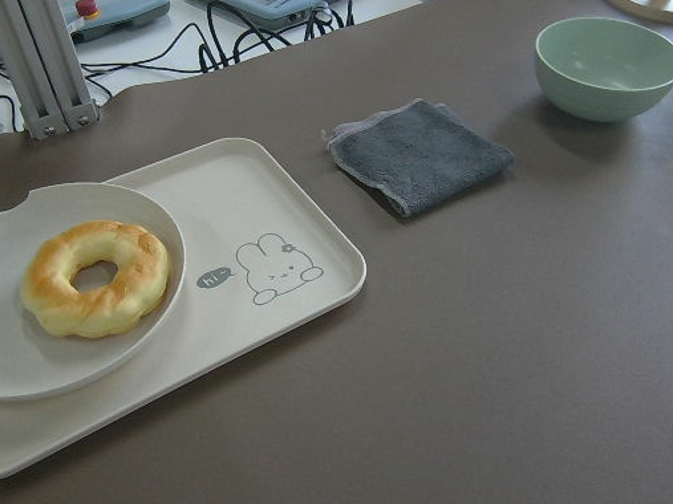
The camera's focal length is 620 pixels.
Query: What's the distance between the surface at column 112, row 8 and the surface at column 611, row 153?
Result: 0.736 m.
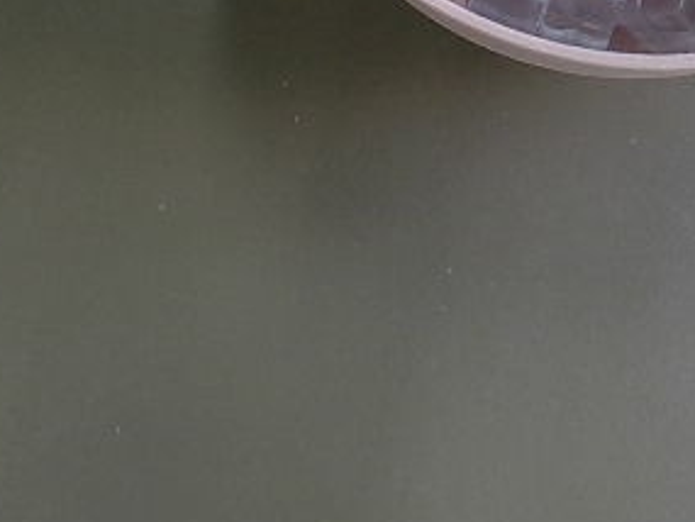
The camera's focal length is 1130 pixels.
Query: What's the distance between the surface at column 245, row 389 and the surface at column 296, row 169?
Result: 0.068 m.
